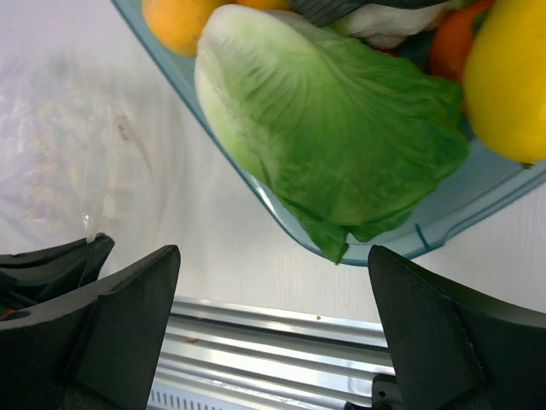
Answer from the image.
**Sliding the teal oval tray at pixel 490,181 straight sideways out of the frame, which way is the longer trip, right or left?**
left

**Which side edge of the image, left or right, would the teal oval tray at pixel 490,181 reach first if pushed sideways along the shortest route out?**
right

